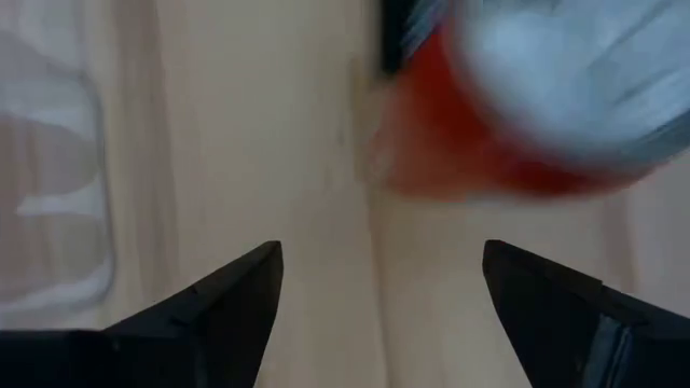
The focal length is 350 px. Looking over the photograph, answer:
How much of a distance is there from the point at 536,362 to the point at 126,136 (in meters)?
0.231

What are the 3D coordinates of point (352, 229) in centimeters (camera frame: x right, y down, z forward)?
(0.2, 1.8, 19.8)

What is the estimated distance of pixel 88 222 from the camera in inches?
8.24

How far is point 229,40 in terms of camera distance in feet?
0.670

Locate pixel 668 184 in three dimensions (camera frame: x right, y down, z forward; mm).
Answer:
(172, -7, 185)

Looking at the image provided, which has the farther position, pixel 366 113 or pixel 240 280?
pixel 366 113

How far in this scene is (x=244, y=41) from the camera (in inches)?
8.01

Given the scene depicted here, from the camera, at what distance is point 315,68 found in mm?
200

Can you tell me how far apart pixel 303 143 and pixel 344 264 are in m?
0.073

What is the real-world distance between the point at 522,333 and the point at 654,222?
15.9cm

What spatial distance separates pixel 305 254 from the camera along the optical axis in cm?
19.9

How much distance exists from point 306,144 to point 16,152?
0.595 ft

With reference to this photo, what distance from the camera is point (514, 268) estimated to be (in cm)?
8.8

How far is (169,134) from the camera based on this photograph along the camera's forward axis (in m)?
0.206

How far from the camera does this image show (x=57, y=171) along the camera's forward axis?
0.693 feet

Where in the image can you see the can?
(518, 120)

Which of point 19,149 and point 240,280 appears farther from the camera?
point 19,149

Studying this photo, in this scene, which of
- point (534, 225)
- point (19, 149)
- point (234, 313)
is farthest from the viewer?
point (19, 149)
